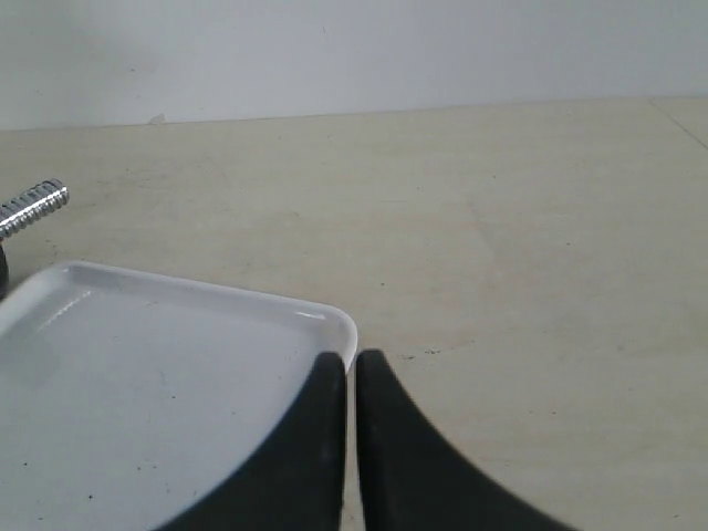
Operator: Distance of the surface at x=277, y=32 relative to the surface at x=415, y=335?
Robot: approx 41.1 centimetres
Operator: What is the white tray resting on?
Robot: A pale, wood-like tabletop
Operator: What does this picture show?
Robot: It shows a dark two-fingered gripper over a light tabletop with an empty white tray and part of a ridged metal object at the left.
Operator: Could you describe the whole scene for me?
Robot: A white tray with rounded corners sits on a pale, wood-like tabletop, partly cut off at the left, with a plain light wall behind. A ridged, shiny metal object pokes in at the left edge, and two dark gripper fingers reach in from the bottom. The rest of the tabletop is bare apart from small specks and marks.
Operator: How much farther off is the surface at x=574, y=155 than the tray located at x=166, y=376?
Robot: Something like 21.4 centimetres.
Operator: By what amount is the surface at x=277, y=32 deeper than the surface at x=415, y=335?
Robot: 25.2 centimetres more distance.
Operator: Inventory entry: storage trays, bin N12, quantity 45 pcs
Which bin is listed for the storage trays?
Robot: Bin N12
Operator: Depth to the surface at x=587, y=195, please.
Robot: The depth is 49.7 centimetres.
